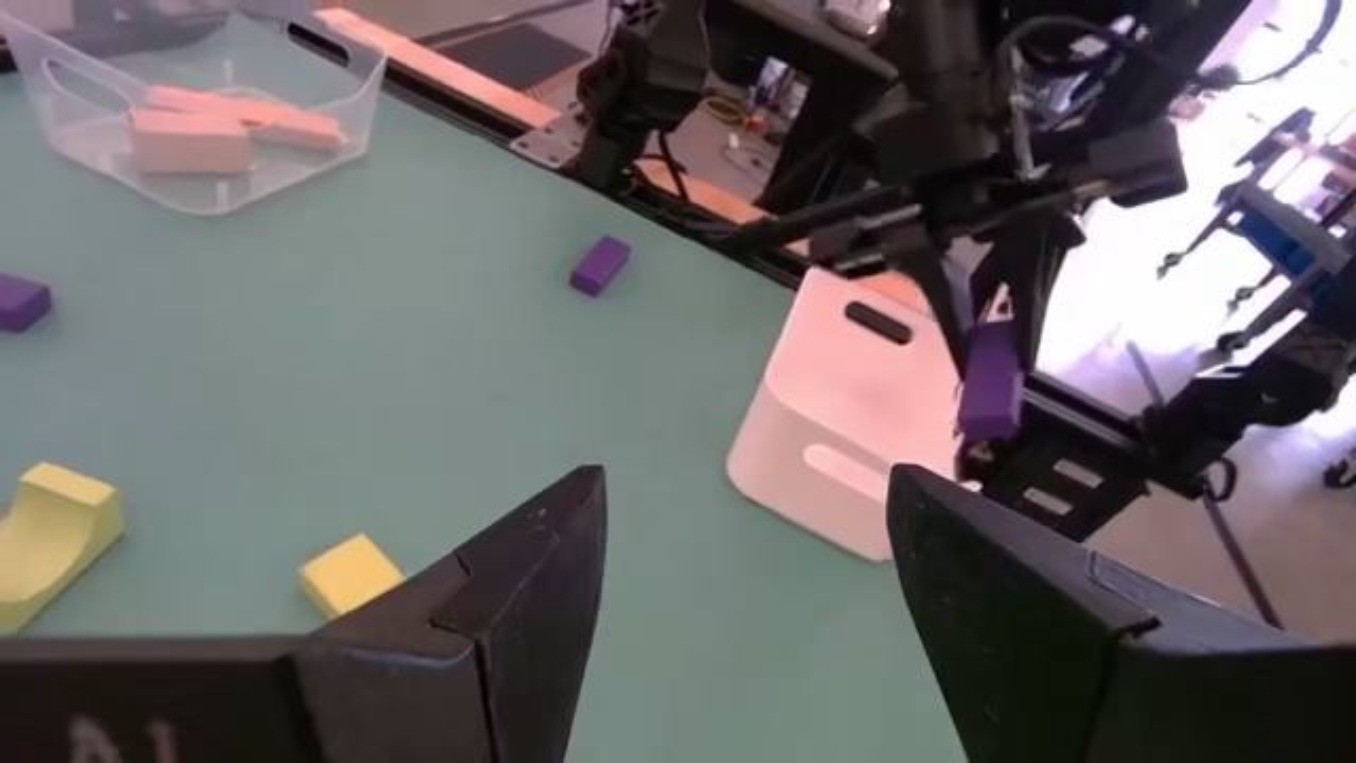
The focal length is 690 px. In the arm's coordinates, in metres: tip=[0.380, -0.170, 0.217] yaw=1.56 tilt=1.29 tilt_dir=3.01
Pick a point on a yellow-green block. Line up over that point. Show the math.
Yellow-green block: at (350, 573)
Where the gripper would land: below the image
Error right in the image ≈ -0.080 m
Error up in the image ≈ 0.108 m
Image right, in the arm's axes = (cos(yaw), sin(yaw)) = (cos(1.56), sin(1.56)) = (0.011, 1.000)
Image up, in the arm's axes = (-sin(yaw), cos(yaw)) = (-1.000, 0.011)
Move = error right · image right + error up · image up = -0.080 · (0.011, 1.000) + 0.108 · (-1.000, 0.011) = (-0.109, -0.079) m
Goal = tip + move = (0.380, -0.170) + (-0.109, -0.079) = (0.271, -0.249) m
Distance to move = √((-0.109)² + (-0.079)²) = 0.135 m
Lined up before moving (within 0.02 m)? 0.135 ≥ 0.02, so no
